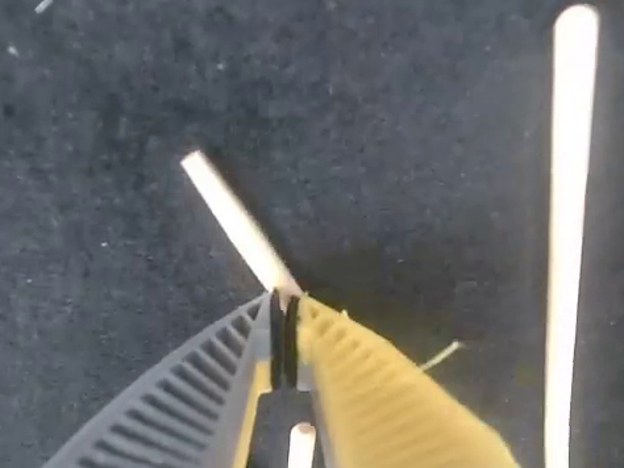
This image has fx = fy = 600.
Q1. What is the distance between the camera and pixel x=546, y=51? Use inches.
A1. 3.5

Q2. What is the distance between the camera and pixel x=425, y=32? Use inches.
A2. 3.5

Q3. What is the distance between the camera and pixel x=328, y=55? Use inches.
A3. 3.6

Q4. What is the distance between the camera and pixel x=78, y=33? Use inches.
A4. 3.7

